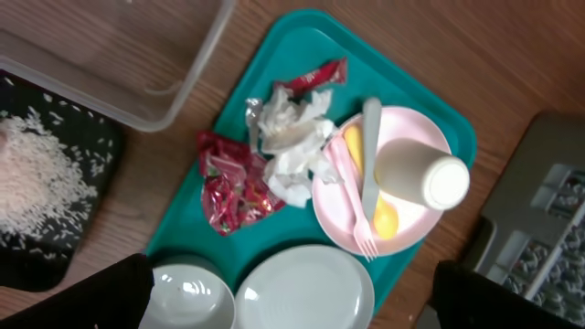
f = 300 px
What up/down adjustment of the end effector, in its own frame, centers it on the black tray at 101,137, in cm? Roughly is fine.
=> 3 down
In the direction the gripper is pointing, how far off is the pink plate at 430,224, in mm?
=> 243
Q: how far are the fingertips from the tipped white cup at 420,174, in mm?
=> 238
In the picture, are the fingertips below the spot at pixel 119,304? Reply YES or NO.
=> NO.
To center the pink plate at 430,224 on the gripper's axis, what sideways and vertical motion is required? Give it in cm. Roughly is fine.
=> 18 right, 17 down
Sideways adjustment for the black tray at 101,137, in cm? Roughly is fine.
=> 20 left
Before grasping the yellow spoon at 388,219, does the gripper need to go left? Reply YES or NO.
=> NO.
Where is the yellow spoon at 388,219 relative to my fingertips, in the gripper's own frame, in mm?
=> 123 right, 158 down, 241 forward
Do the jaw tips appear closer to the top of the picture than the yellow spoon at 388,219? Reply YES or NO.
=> NO.
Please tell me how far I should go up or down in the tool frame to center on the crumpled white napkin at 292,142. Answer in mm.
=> 34 down
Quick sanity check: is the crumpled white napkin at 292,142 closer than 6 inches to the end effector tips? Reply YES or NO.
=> NO.
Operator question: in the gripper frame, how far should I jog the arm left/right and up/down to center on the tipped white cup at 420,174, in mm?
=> 127 right, 65 down
